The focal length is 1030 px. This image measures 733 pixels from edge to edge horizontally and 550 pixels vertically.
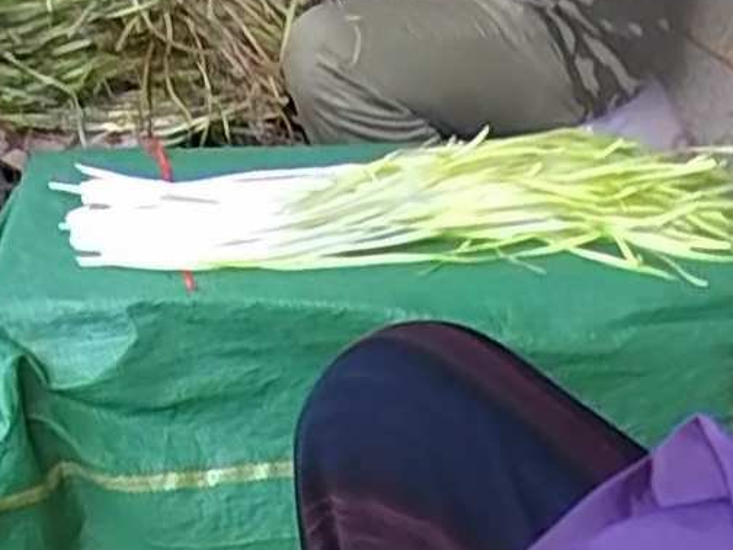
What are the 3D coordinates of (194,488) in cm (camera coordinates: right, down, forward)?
(-14.1, 17.5, 82.8)

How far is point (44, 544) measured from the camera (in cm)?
78.6

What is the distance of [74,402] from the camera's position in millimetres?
789

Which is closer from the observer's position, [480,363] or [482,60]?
[480,363]

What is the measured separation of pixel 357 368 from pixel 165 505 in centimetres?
39.7

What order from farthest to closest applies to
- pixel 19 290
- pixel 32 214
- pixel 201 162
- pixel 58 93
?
pixel 58 93 → pixel 201 162 → pixel 32 214 → pixel 19 290

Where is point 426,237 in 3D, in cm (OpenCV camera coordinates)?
(5.2, -3.2, 89.4)

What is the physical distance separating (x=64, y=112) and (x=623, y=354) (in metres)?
0.683

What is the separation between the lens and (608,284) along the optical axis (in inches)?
34.14

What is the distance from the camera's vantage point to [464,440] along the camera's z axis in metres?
0.464

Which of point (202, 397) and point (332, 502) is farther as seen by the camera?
point (202, 397)

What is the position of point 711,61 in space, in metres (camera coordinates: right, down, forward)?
(0.420, -0.260, 1.296)

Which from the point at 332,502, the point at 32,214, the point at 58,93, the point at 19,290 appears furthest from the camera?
the point at 58,93

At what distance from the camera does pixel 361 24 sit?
1.079 metres

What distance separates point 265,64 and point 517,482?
843mm

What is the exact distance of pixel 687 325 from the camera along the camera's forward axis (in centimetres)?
87.2

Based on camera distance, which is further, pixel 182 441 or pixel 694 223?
pixel 694 223

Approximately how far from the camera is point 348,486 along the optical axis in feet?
1.569

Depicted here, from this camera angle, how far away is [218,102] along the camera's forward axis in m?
1.193

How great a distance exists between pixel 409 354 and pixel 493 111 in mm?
801

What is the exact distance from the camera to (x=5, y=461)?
28.93 inches

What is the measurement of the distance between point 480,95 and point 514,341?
459 mm

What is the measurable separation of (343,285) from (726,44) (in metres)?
0.678
